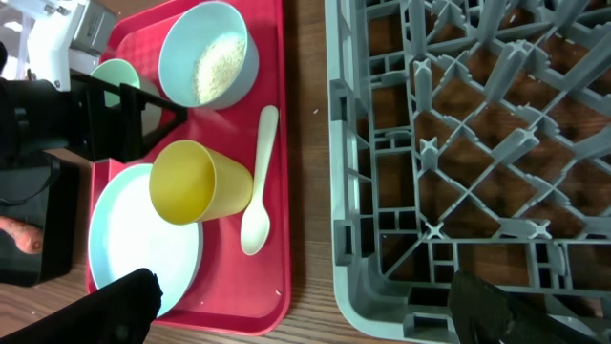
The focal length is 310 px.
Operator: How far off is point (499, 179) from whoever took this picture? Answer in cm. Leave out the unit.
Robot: 25.2
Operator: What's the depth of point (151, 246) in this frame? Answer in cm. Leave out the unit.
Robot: 38.2
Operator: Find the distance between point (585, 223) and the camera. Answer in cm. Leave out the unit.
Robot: 21.5
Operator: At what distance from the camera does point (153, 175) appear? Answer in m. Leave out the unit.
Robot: 0.284
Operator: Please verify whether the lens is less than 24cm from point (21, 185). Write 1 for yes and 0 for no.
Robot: 0
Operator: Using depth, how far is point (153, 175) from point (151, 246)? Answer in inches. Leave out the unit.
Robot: 5.6
